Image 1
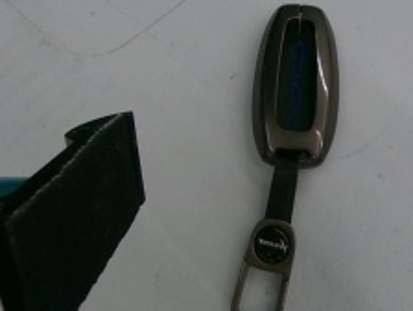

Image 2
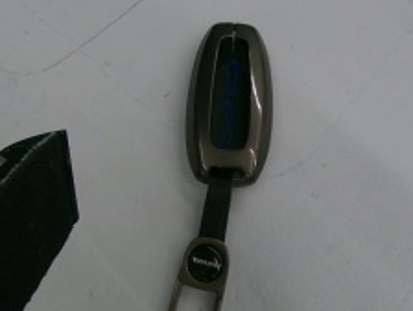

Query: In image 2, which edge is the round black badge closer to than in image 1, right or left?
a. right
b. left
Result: b.
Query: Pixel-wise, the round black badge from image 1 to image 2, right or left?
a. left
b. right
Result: a.
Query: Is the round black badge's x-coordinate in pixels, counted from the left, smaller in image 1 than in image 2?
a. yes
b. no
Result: b.
